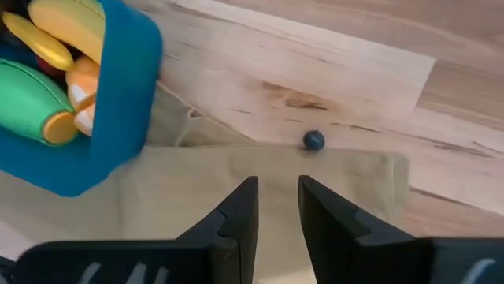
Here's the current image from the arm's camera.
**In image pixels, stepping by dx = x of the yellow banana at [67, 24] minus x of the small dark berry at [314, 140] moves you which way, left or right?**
left

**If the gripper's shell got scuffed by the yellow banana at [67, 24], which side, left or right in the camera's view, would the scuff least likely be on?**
right

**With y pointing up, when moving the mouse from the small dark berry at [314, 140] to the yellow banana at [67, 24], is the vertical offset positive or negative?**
positive

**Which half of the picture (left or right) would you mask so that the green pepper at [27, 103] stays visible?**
right

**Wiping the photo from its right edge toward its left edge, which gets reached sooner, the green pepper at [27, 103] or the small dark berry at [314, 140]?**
the small dark berry

